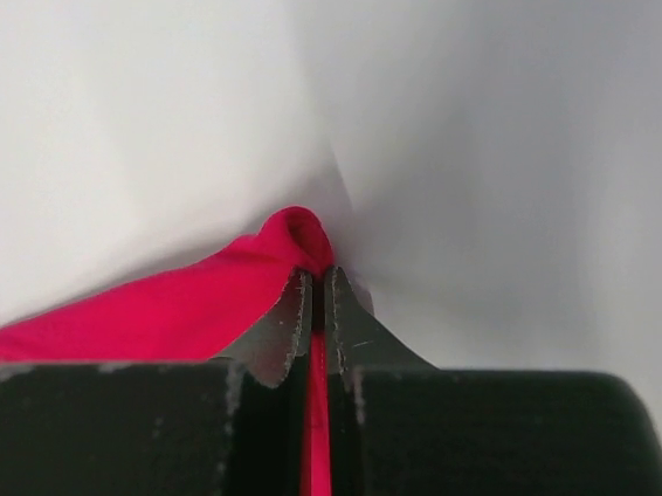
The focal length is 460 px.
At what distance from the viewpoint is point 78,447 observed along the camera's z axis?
32mm

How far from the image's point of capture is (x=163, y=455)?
0.032 meters

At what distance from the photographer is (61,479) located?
3.1cm

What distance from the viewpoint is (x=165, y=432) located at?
0.033 meters

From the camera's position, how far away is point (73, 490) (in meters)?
0.031

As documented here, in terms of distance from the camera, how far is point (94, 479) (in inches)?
1.23

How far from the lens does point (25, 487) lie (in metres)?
0.031
